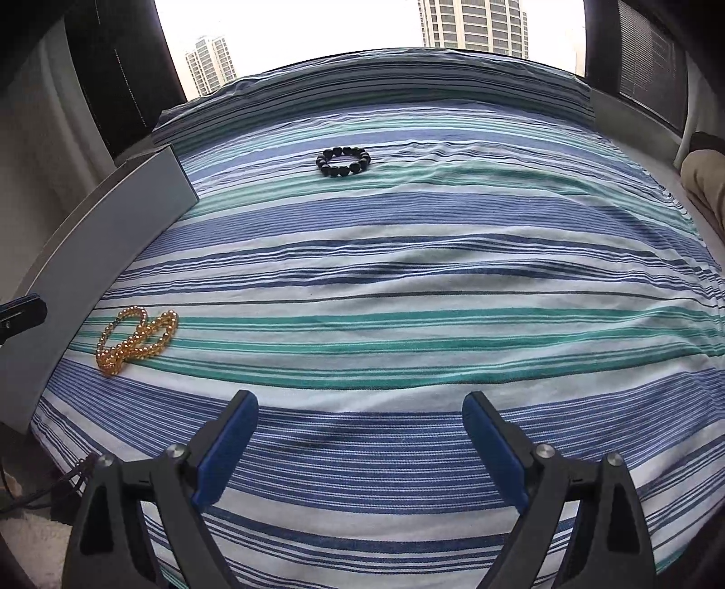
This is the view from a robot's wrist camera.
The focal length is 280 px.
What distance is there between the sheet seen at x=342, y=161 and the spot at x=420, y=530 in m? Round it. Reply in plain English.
0.35 m
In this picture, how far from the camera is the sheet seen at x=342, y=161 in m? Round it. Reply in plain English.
Estimated at 0.30 m.
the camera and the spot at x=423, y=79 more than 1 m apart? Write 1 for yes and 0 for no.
0
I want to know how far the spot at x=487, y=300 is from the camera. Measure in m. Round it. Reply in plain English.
It's roughly 0.16 m from the lens.
